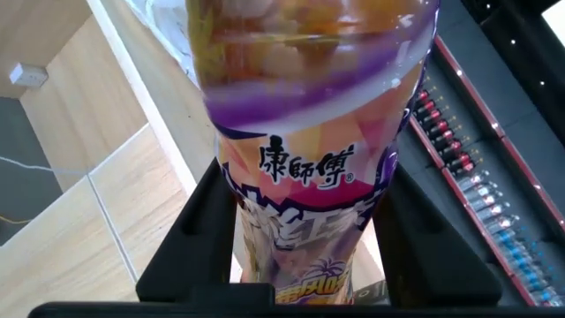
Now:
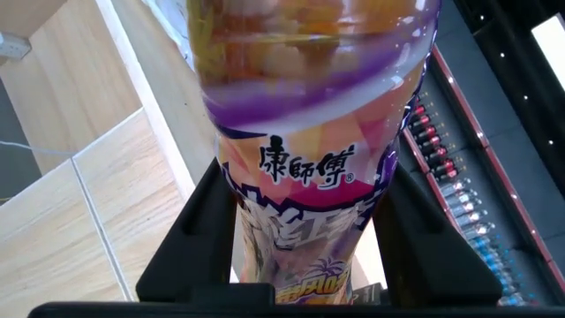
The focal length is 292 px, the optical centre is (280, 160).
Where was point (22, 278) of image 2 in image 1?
[50, 291]
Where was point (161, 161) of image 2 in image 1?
[169, 171]
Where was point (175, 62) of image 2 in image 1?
[177, 78]
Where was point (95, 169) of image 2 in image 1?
[109, 183]
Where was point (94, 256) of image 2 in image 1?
[113, 266]
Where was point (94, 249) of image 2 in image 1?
[113, 259]
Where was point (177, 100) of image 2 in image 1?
[180, 113]
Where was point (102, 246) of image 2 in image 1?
[120, 256]
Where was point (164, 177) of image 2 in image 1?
[172, 186]
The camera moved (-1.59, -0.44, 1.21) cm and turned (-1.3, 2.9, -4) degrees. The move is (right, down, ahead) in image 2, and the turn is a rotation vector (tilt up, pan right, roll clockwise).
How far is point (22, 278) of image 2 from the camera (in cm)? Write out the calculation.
In image 1: (50, 291)
Lens distortion: small
With the camera's turn undone = (50, 291) rotated by (1.3, -2.9, 4) degrees = (19, 271)
Parallax in y = 271 - 278 = -7 px, too small to triangulate
Depth by eye: about 43.2 cm
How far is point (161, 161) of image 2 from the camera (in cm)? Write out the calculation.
In image 1: (169, 171)
Lens distortion: small
With the camera's turn undone = (169, 171) rotated by (1.3, -2.9, 4) degrees = (152, 156)
Parallax in x = 152 - 161 = -9 px, too small to triangulate
Depth by eye: about 30.8 cm
